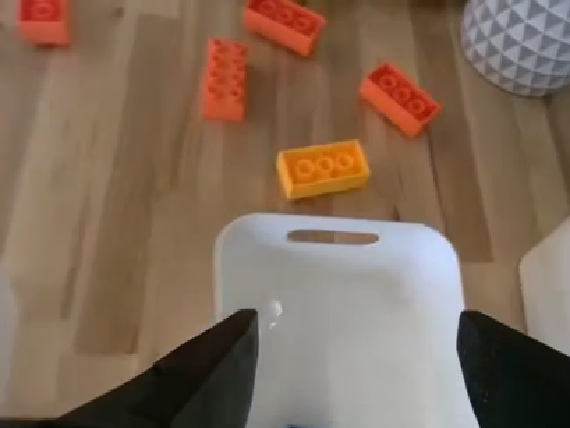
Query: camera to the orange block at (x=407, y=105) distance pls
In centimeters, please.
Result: 37.8 cm
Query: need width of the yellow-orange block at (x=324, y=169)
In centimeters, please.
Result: 3.6 cm
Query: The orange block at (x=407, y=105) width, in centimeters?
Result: 3.8 cm
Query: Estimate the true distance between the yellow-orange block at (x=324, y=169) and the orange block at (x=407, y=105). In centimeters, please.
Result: 9.8 cm
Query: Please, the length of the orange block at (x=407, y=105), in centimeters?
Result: 6.4 cm
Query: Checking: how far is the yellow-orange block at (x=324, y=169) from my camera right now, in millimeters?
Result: 345 mm
